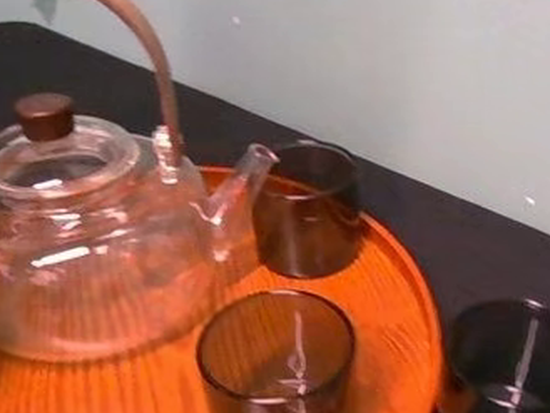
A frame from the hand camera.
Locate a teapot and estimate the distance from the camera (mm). column 72, row 261, 324 millimetres
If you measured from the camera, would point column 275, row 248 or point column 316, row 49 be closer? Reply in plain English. Pretty sure it's point column 275, row 248.
